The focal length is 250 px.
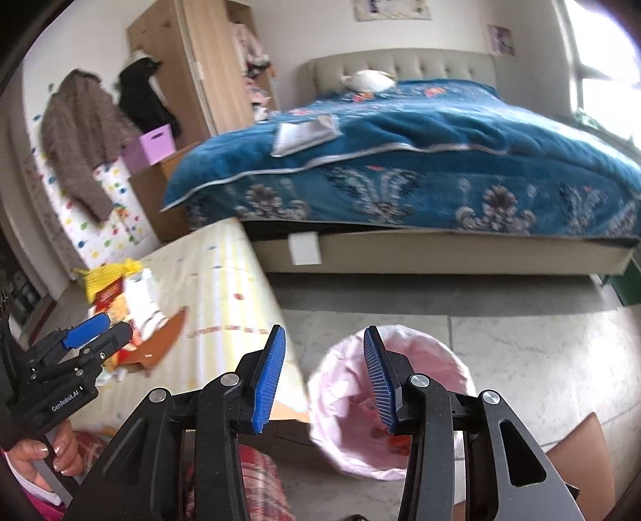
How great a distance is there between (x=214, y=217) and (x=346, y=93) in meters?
1.672

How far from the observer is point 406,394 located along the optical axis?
70mm

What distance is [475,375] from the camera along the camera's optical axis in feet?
1.773

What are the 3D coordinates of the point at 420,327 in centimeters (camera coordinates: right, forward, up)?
(29.5, 70.6, -16.7)

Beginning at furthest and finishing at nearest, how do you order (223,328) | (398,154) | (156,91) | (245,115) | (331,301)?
(245,115), (156,91), (331,301), (398,154), (223,328)

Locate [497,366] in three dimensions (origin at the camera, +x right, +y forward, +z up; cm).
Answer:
(49.0, 53.4, -26.5)

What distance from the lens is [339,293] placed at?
875 mm

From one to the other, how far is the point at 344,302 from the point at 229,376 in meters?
0.772

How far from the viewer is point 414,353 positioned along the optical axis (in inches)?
16.25

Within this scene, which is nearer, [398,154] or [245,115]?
[398,154]

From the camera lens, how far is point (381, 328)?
1.395ft

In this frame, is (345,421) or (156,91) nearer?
(345,421)

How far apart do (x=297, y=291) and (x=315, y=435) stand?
2.141ft

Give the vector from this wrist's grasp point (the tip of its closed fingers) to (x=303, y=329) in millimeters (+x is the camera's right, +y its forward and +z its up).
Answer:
(-66, 664, -148)

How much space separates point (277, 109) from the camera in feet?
6.856

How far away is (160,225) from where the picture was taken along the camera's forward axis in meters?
1.483

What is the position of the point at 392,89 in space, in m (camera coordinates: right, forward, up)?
(0.541, 1.494, 1.434)

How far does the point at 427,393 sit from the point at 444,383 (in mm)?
378

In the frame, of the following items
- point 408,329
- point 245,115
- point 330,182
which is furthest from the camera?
point 245,115

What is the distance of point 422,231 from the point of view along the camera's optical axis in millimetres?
591

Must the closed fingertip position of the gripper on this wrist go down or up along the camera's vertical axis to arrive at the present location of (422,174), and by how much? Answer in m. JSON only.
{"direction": "up", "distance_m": 0.242}

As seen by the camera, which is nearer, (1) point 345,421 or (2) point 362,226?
(1) point 345,421

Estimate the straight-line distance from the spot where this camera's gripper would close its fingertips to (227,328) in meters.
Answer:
0.224

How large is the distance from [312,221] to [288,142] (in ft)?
0.689

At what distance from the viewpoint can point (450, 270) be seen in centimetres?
65.9

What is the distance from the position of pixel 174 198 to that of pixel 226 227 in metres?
0.212

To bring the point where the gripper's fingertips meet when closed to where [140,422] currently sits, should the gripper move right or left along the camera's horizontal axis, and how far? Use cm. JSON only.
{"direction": "left", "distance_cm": 5.8}
